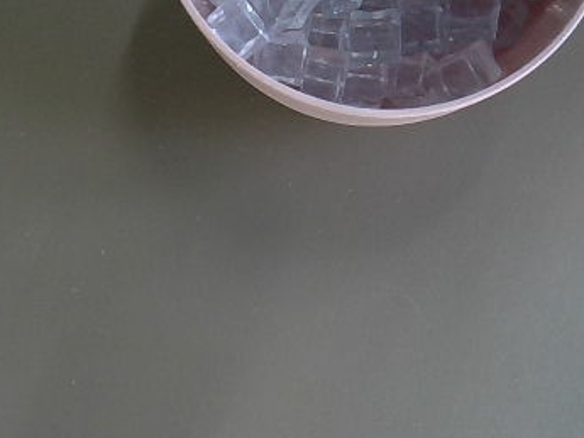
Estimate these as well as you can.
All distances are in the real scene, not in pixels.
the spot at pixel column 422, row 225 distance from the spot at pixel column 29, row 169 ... 21.0 centimetres.
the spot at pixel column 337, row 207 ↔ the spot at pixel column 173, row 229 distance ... 8.7 centimetres.
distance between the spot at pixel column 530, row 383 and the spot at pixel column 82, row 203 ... 25.1 centimetres.
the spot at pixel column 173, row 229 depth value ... 41.1 centimetres.
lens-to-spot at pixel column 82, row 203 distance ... 41.1 centimetres.
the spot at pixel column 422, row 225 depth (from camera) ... 41.7 centimetres.
